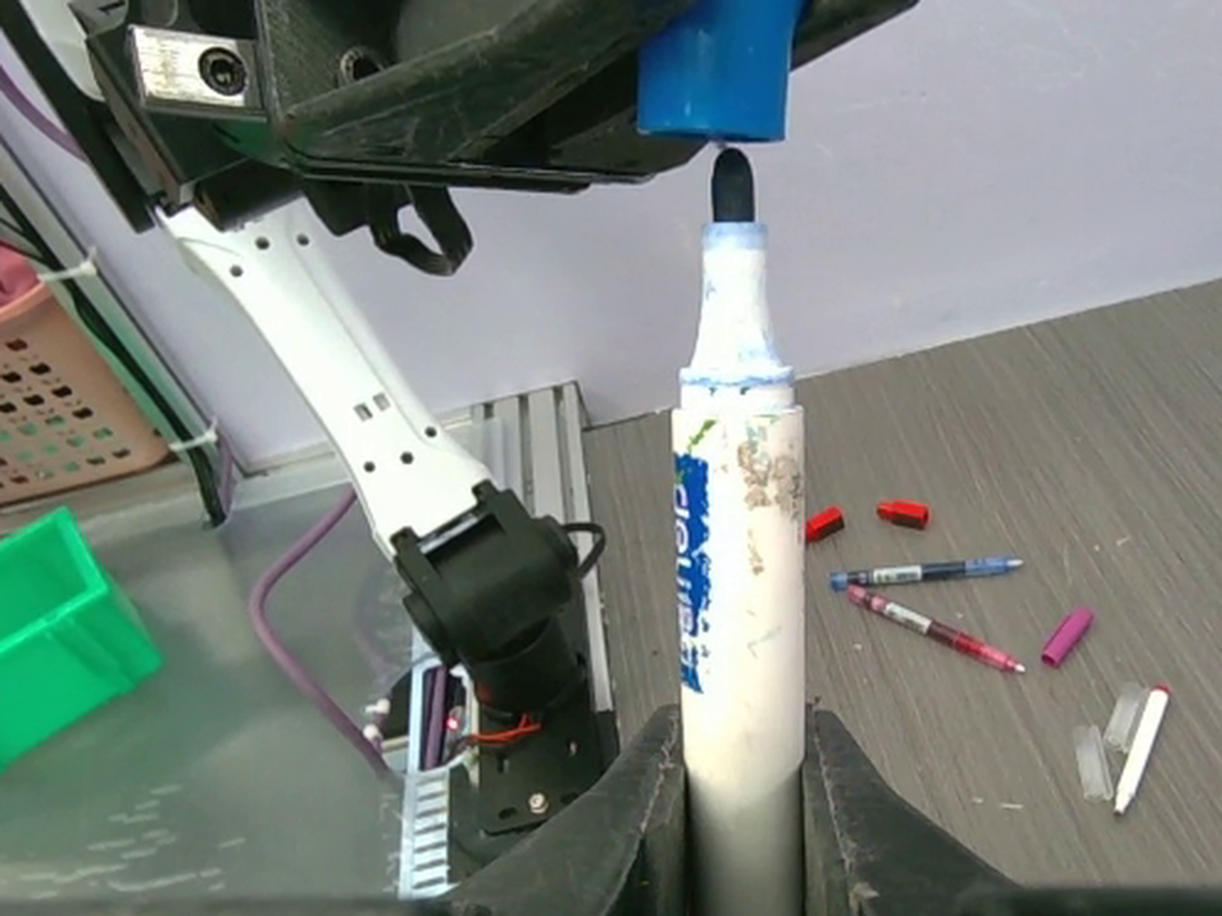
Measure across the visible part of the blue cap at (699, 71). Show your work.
Physical size ≈ 1.4 cm
Endpoints: (640, 71), (788, 71)
Apparent size = 788 - 640 = 148 px
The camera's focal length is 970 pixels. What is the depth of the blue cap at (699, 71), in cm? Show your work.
Depth = focal length × physical size / apparent size = 970 × 1.4 / 148 = 9.2 cm
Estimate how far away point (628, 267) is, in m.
0.742
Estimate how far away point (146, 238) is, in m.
0.653
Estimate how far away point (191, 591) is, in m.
0.712
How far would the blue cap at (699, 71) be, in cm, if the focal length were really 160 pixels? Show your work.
Depth = focal length × physical size / apparent size = 160 × 1.4 / 148 = 1.5 cm
